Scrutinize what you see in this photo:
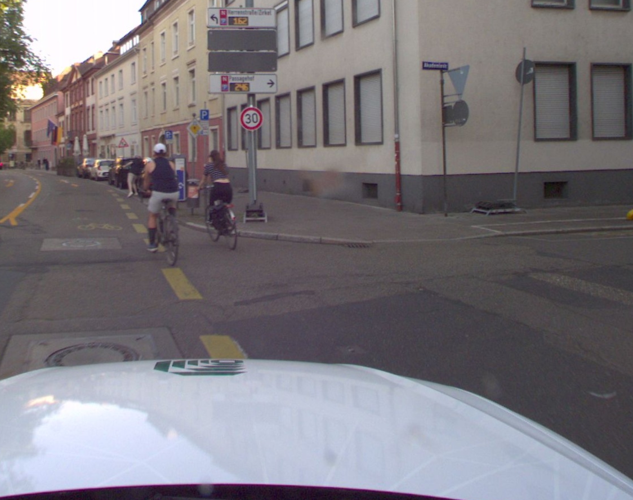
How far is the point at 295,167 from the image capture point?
20.1 m

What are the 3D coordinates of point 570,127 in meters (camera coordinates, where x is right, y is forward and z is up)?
(6.47, 16.05, 3.32)

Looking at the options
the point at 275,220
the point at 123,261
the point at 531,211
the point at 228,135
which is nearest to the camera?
the point at 123,261

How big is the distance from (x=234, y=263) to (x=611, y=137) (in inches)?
501

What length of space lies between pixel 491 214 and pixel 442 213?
3.58 feet

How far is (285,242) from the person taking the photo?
10.6 meters

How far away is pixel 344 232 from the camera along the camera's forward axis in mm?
11835

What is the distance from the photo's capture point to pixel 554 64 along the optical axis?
1559 cm

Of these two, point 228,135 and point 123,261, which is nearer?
point 123,261

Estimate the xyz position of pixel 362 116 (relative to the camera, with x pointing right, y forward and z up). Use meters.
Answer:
(1.25, 16.46, 3.90)

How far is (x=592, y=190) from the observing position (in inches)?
648

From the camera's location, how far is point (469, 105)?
1458 cm

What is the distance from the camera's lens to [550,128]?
1583 centimetres

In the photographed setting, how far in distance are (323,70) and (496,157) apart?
19.5 ft

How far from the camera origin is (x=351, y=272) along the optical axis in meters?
7.48

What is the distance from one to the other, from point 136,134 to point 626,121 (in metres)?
34.8

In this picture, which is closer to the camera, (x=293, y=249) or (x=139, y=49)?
(x=293, y=249)

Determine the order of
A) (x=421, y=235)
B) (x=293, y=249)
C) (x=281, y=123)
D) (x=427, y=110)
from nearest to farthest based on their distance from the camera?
(x=293, y=249), (x=421, y=235), (x=427, y=110), (x=281, y=123)

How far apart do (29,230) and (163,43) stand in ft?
91.6

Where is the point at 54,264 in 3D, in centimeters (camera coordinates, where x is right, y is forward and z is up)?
(-370, 727, -26)

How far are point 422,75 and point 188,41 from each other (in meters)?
20.4

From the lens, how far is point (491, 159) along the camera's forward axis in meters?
15.1

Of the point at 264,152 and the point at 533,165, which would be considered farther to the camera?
the point at 264,152
